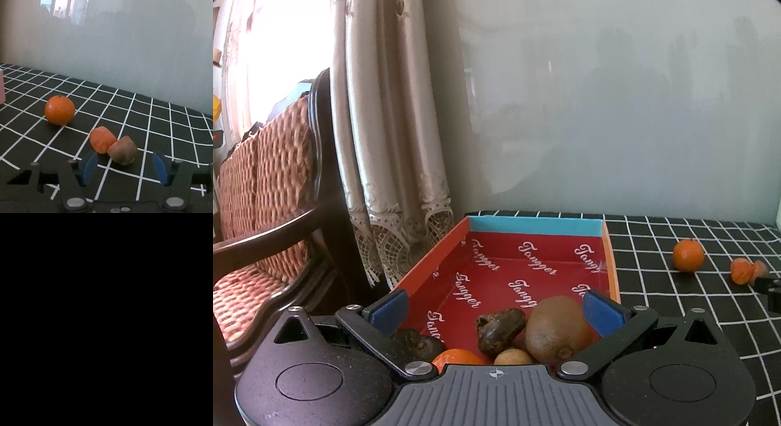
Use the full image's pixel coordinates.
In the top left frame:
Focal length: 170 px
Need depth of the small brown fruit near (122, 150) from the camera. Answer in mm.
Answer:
167 mm
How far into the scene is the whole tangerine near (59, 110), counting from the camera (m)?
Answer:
0.210 m
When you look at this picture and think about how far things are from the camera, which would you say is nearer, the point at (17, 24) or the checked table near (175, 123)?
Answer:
the checked table near (175, 123)
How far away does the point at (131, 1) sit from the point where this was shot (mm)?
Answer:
302 mm
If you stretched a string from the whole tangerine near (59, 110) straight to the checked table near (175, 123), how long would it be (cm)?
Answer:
19.2 cm
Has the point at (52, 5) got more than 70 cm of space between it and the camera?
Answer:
no
